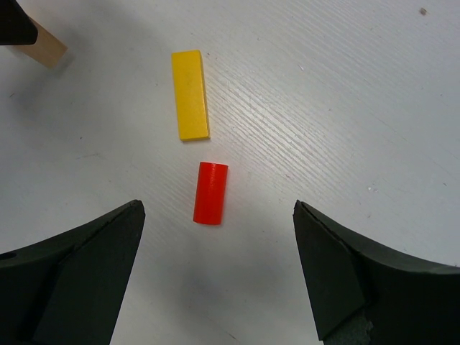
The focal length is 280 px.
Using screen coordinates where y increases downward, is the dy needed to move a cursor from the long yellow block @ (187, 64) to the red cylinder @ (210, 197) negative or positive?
Positive.
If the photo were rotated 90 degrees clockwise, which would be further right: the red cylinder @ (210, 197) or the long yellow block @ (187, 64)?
The long yellow block.
